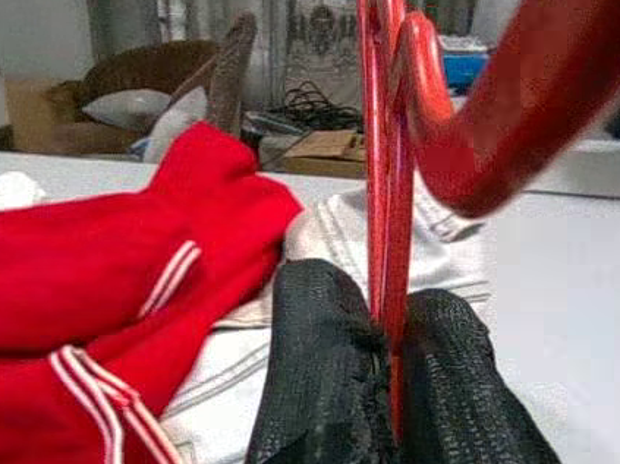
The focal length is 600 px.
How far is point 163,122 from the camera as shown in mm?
1495

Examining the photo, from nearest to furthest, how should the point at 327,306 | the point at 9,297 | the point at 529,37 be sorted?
the point at 529,37 → the point at 327,306 → the point at 9,297

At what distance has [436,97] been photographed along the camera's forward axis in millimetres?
70

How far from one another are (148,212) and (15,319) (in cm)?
9.7

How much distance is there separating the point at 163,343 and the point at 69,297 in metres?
0.053

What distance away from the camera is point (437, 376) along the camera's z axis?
0.222 feet

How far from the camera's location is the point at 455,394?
64 mm

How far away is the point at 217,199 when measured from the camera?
1.434 ft

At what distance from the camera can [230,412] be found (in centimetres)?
26.6

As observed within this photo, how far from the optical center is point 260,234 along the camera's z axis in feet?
1.244

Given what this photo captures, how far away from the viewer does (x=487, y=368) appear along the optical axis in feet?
0.228

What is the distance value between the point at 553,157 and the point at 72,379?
237 mm

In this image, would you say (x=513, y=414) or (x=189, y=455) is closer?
(x=513, y=414)

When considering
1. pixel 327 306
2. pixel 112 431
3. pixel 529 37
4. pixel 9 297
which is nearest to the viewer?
pixel 529 37

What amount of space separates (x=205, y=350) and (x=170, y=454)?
60 mm

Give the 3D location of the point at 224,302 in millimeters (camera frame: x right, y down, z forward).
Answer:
(-45, 38, 315)

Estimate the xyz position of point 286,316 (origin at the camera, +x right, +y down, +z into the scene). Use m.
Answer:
(-0.003, 0.011, 0.078)

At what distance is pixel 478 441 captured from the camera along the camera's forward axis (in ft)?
0.193

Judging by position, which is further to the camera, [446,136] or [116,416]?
[116,416]

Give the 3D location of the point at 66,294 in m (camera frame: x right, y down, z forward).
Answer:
(-0.119, 0.031, 0.292)
